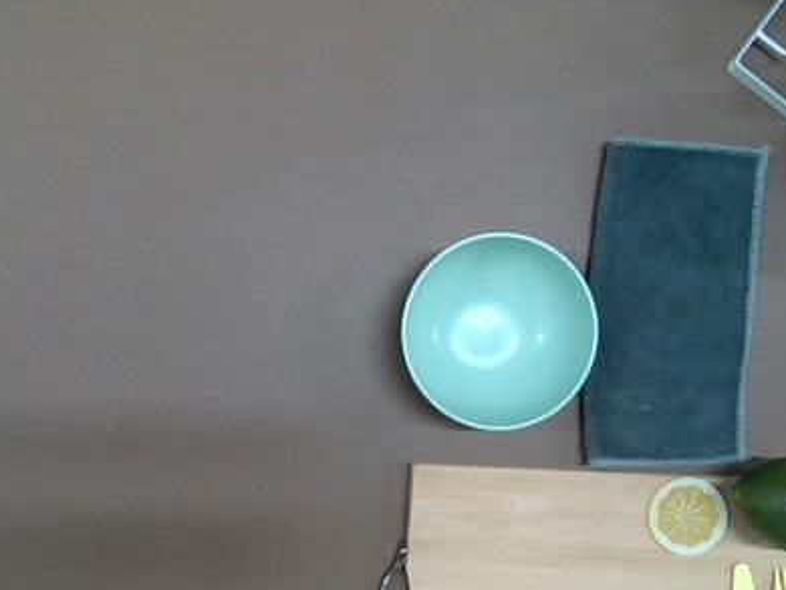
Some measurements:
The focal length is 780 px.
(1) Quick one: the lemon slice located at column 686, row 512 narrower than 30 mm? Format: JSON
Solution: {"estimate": false}
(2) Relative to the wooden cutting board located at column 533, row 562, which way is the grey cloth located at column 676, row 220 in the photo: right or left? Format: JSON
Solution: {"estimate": "right"}
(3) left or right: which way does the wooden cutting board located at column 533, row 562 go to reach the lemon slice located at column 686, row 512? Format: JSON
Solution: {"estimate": "right"}
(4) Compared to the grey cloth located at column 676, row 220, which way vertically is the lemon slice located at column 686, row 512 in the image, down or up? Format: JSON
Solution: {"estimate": "down"}
